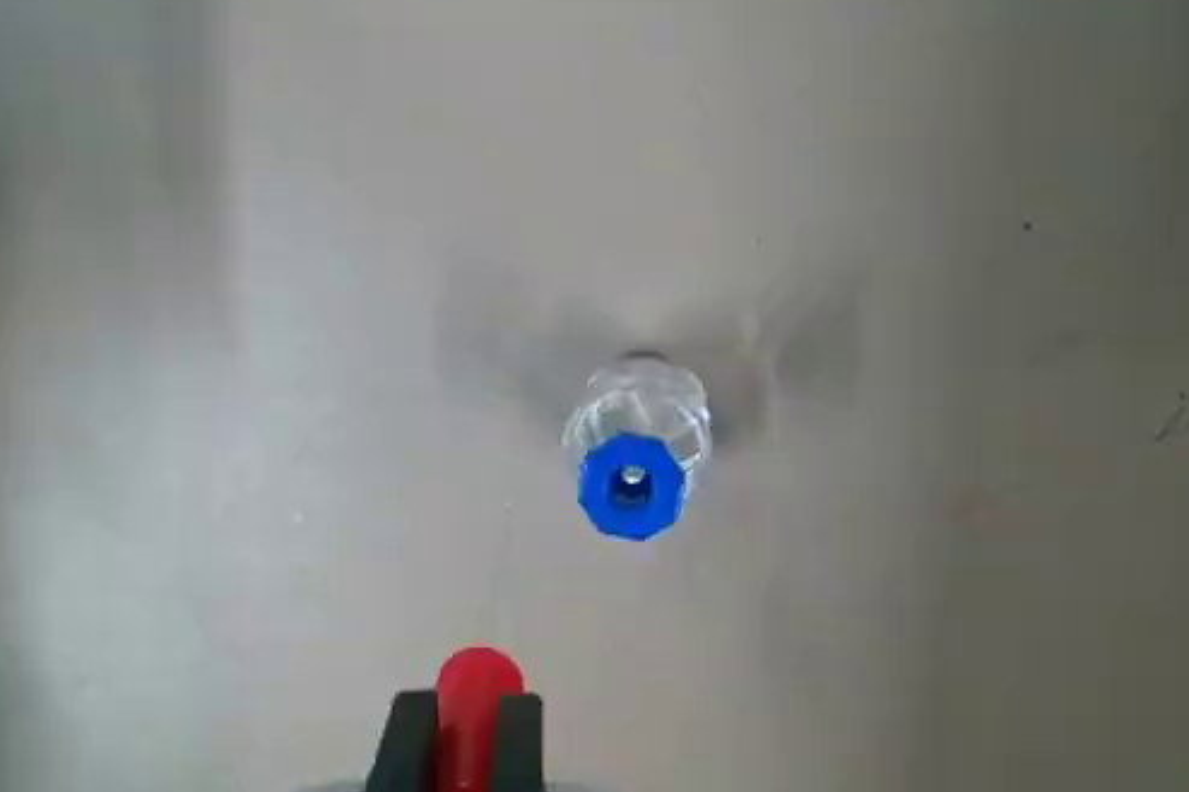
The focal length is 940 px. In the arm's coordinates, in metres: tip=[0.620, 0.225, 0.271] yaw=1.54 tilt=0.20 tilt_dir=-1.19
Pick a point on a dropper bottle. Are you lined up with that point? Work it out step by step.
Dropper bottle: at (634, 448)
Going straight down, the gripper lands at: (584, 486)
Gap right in the image ≈ 0.017 m
Gap up in the image ≈ 0.013 m
Image right, in the arm's axes = (cos(yaw), sin(yaw)) = (cos(1.54), sin(1.54)) = (0.031, 1.000)
Image up, in the arm's axes = (-sin(yaw), cos(yaw)) = (-1.000, 0.031)
Move = gap right × image right + gap up × image up = 0.017 × (0.031, 1.000) + 0.013 × (-1.000, 0.031) = (-0.012, 0.017) m
New position = tip + move = (0.620, 0.225) + (-0.012, 0.017) = (0.608, 0.242) m
Length of the move = √((-0.012)² + 0.017²) = 0.021 m
Lined up (within 0.02 m)? 0.021 ≥ 0.02, so no
